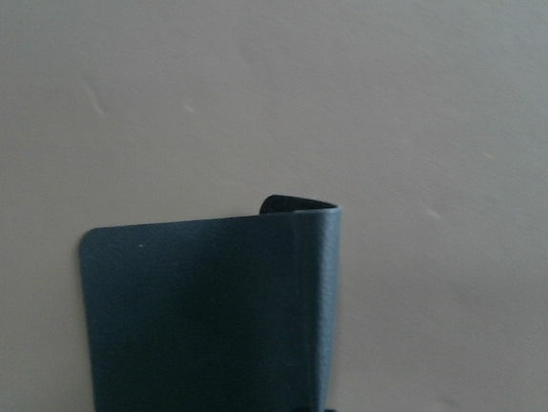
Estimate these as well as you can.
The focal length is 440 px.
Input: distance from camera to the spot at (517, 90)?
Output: 6.6 in.
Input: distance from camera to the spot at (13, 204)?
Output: 8.5 in.
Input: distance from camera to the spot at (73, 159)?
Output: 8.3 in.
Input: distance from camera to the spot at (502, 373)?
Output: 6.7 in.
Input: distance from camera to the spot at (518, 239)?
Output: 6.6 in.
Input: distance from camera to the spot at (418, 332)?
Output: 7.0 in.
